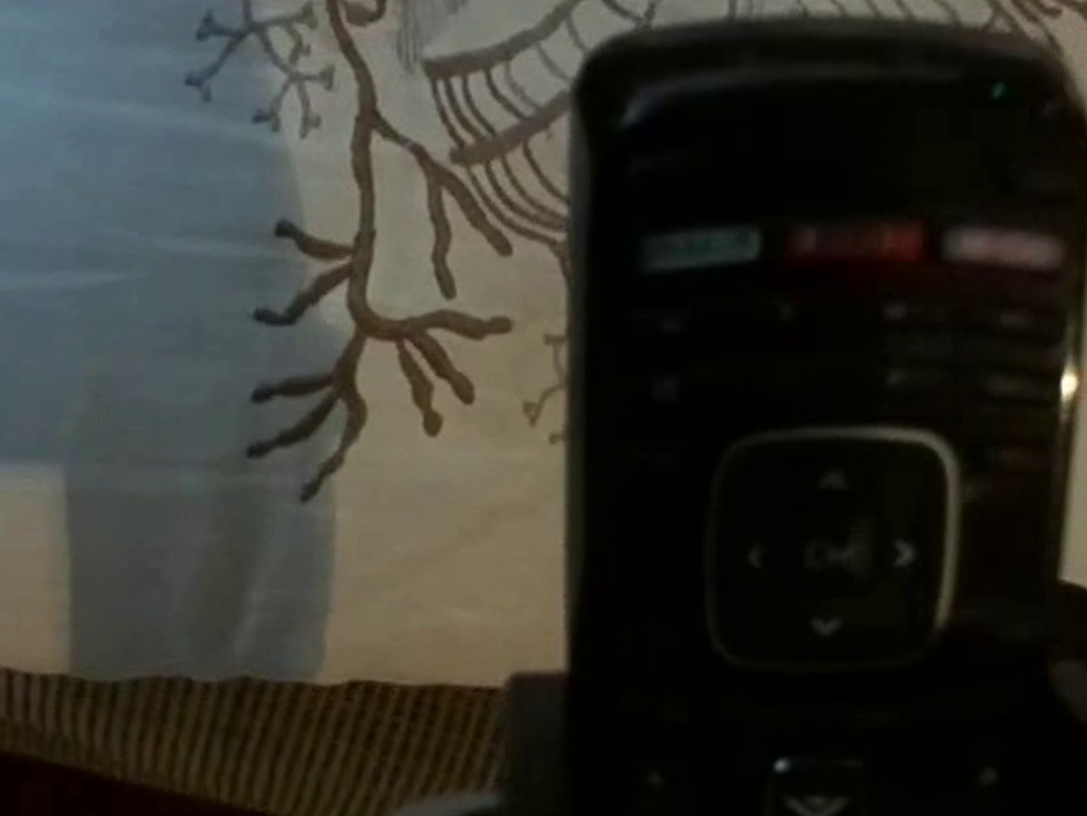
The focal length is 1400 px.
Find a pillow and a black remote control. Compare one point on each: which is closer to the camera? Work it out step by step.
Pillow: pixel (146, 436), depth ≈ 31.1 cm
Black remote control: pixel (833, 165), depth ≈ 13.8 cm
Depths: 13.8 < 31.1
Closer: black remote control
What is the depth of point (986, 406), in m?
0.148
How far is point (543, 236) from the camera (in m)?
0.323
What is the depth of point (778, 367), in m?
0.143
